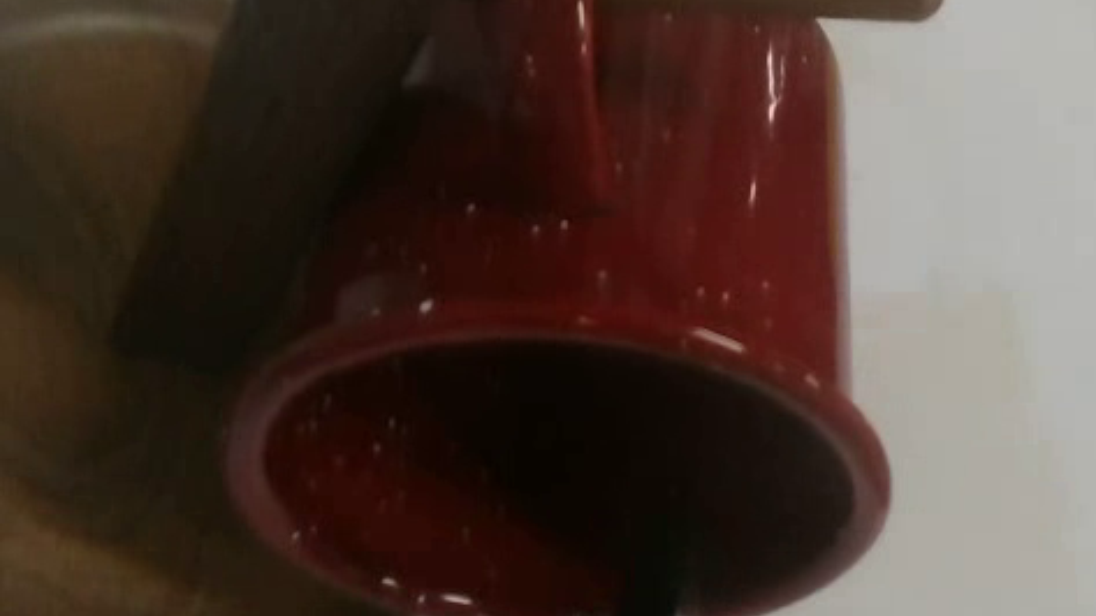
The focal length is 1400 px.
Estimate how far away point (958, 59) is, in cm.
43.2
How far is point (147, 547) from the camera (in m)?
0.26
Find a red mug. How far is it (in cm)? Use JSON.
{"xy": [687, 418], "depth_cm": 26.3}
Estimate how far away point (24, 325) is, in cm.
26.1
